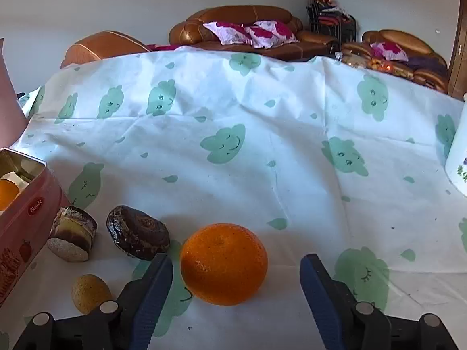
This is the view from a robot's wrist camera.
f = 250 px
Prompt: If the box drawn around the cut stub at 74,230 is expanded until it covers the orange at 224,259 too, which vertical edge of the box stays where it was, the right or left one?
a: left
b: right
Response: a

Prompt: If a finger tracing straight across the picture must touch the cut stub before the orange at 224,259, does it start from the right or left?
a: right
b: left
Response: b

